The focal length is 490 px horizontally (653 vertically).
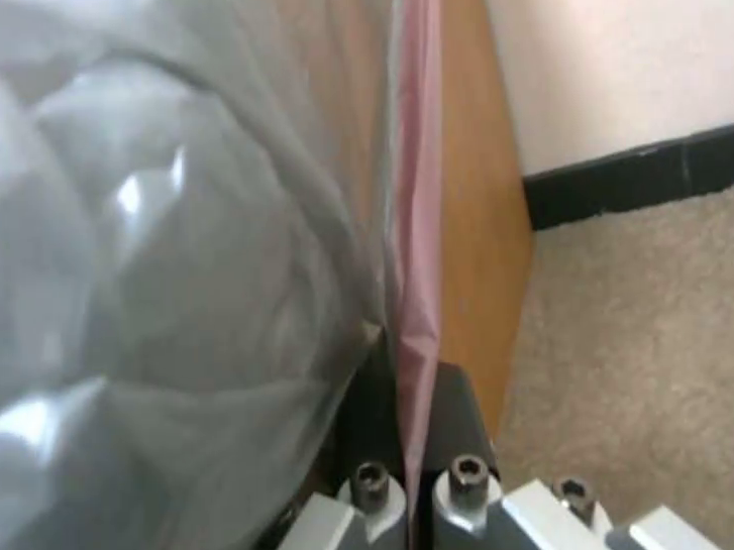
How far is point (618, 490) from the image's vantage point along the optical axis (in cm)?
34.1

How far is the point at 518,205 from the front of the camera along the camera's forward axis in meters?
0.53

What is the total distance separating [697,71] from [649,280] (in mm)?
160

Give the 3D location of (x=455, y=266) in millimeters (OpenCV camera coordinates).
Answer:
(69, -4, 384)

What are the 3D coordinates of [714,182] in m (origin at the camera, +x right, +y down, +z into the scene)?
(0.342, -0.069, 0.487)

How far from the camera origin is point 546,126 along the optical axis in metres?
0.54

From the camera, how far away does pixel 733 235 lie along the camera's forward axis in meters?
0.45

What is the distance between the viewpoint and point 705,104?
1.575 feet

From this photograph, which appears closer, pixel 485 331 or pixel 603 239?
pixel 485 331

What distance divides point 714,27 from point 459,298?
0.32 m

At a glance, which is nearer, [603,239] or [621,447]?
[621,447]

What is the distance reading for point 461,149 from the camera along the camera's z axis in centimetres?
41.9

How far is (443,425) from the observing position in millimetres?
106

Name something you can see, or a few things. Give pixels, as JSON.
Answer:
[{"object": "garbage bag", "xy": [419, 194]}]

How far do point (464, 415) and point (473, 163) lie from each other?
0.35m

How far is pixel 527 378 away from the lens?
444 millimetres

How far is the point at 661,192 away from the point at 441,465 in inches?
20.14

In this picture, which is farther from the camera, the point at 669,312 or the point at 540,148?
the point at 540,148
